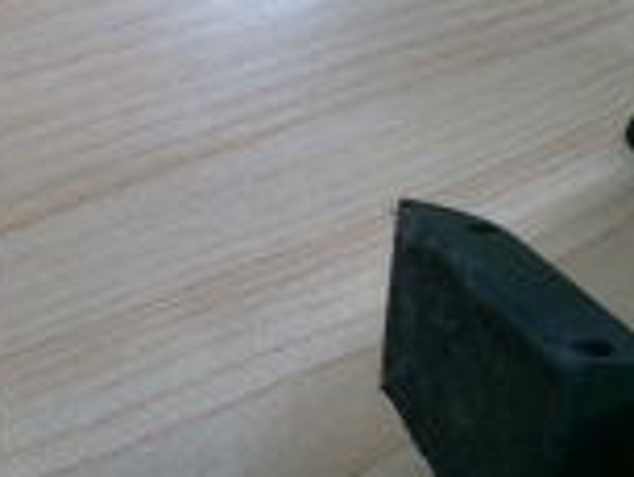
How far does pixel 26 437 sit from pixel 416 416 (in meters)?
0.062

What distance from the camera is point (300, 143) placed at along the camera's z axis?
184mm

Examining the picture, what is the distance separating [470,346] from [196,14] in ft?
0.441

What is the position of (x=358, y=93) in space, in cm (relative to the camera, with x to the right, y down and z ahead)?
(0.8, -3.1, 19.6)

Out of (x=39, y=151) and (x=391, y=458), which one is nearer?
(x=391, y=458)

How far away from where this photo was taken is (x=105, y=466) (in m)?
0.133

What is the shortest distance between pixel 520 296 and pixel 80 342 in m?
0.082

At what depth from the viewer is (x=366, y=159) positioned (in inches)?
7.24

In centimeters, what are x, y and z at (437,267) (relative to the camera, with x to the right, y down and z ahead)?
(1.2, 0.3, 9.8)

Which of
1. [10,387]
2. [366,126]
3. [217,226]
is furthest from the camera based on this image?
[366,126]

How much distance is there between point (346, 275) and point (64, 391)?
0.177 ft

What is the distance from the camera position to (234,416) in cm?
14.3

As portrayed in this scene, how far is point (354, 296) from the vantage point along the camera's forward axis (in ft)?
0.532

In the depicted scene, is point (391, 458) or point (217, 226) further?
point (217, 226)

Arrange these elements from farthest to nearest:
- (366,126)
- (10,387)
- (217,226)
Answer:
(366,126) > (217,226) > (10,387)

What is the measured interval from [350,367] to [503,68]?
0.087m

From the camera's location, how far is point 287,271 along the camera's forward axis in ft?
0.535

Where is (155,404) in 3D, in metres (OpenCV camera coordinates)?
(-0.026, 0.026, 0.142)

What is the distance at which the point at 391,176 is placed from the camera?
0.598 feet

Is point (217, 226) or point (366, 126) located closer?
point (217, 226)

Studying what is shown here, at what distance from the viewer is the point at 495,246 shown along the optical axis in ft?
0.320

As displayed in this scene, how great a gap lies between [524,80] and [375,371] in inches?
3.33

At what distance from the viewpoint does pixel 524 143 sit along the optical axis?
0.194m
